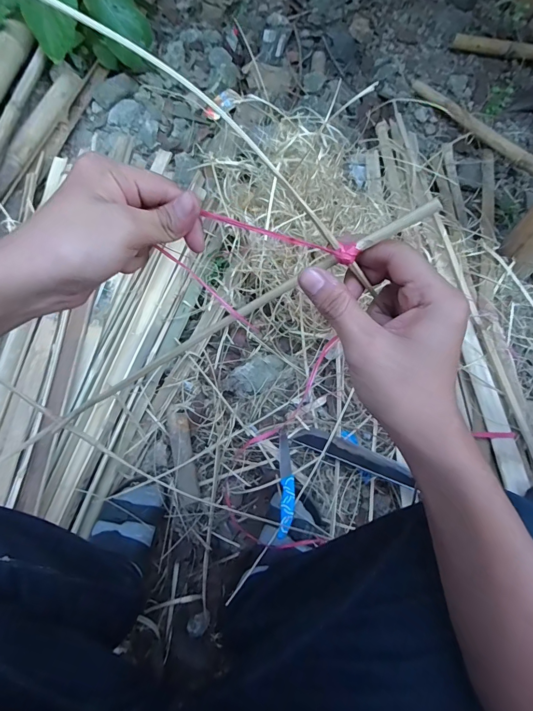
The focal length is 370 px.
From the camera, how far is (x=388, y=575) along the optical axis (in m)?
0.32

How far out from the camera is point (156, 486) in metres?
0.62

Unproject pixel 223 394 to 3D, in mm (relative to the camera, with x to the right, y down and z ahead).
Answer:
(-83, 76, 716)

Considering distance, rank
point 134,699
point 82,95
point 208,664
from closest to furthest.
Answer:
point 134,699, point 208,664, point 82,95

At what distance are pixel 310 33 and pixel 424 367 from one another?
1325 mm

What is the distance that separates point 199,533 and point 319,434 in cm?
26.7

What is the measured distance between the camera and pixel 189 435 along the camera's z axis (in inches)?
26.20

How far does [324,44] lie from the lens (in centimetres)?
108.0

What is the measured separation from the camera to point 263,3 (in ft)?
3.79

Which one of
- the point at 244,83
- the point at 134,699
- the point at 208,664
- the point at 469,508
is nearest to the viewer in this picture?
the point at 469,508

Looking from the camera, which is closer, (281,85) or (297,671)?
(297,671)

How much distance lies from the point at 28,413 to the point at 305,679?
1.851 feet

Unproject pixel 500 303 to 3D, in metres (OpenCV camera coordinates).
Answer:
(0.459, -0.102, 0.725)

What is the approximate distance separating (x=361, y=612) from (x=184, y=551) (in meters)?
0.37

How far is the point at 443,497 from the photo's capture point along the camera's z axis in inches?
8.84

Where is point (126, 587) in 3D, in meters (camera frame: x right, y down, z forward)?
(-0.187, 0.309, 0.493)

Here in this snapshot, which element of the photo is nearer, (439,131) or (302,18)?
(439,131)

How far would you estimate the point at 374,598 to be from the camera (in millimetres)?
319

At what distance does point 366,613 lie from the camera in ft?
1.04

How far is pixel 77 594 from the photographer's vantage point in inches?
16.01

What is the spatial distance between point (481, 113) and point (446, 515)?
120.9cm

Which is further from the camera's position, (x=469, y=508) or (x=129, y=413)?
(x=129, y=413)

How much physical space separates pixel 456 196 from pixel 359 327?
2.863 feet
